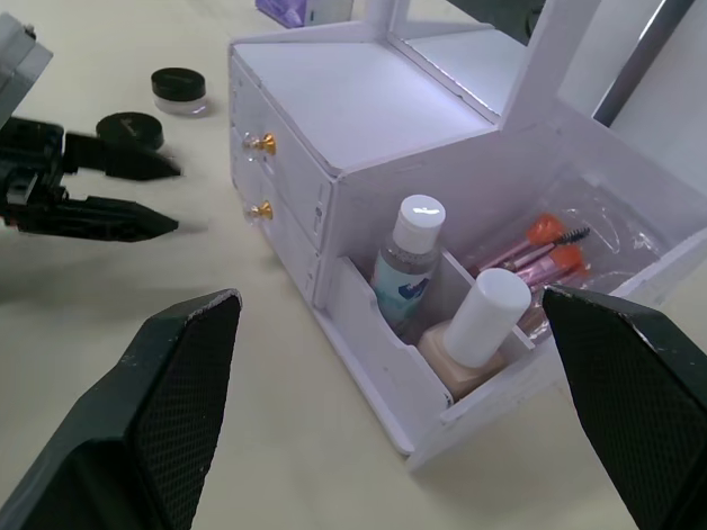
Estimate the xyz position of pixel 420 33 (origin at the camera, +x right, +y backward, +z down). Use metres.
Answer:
(0.057, -0.373, -0.197)

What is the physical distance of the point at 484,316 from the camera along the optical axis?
18.9cm

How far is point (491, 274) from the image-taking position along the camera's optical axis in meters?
0.19

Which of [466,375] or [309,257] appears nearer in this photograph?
[466,375]

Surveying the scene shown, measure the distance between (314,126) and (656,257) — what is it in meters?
0.22

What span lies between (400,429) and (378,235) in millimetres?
111

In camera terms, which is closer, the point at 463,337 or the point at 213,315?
the point at 213,315

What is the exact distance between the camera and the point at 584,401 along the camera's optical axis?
0.09 meters

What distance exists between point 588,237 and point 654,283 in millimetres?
85

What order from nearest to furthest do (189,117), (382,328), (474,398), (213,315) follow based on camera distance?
(213,315)
(474,398)
(382,328)
(189,117)

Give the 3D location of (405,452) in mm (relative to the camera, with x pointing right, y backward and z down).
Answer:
(29, -244, 104)

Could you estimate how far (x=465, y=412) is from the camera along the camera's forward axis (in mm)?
199

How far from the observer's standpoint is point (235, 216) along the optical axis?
35.7 cm

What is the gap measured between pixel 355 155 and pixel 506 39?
257mm

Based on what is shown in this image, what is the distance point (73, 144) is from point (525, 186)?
30.8 centimetres

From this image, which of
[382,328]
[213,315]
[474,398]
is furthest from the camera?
[382,328]

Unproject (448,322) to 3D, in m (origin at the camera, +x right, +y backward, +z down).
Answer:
(0.049, -0.225, 0.029)

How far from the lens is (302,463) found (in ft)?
0.79

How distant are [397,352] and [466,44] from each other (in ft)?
0.92

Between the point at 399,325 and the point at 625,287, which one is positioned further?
the point at 399,325

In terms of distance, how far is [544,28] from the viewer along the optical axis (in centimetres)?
21.6

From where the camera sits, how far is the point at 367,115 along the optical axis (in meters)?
0.27

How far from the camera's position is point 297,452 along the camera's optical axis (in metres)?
0.24
